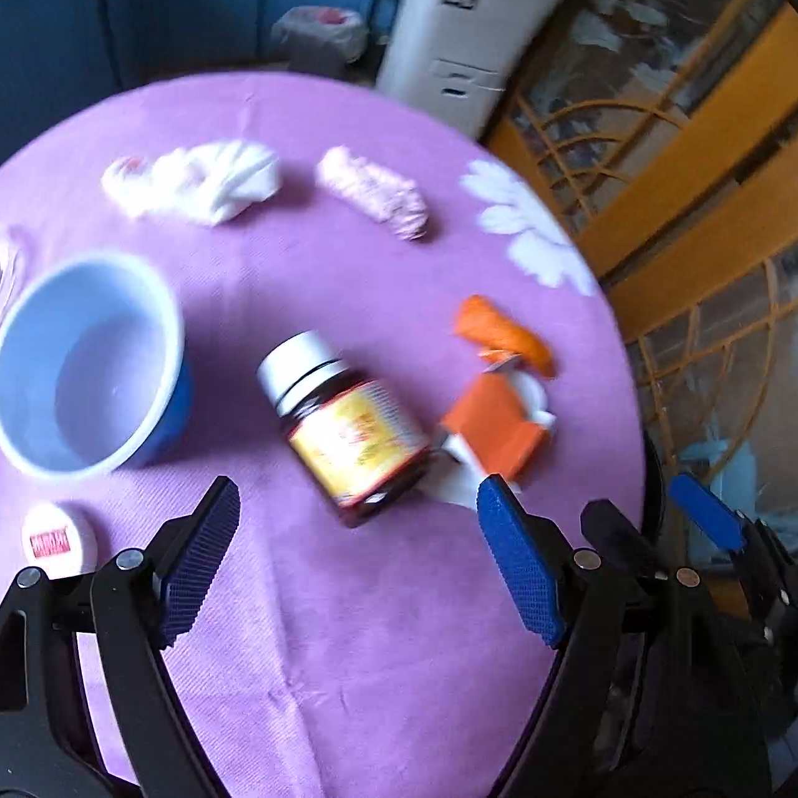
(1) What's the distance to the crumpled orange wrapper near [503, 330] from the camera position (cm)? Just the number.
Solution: 16.9
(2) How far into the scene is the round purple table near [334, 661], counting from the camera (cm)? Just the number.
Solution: 13.7
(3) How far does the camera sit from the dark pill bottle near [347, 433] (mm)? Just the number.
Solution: 122
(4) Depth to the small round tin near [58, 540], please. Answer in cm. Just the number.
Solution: 11.9
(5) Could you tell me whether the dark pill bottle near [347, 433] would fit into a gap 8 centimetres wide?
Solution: yes
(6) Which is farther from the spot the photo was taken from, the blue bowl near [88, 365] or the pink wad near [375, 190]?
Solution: pink wad
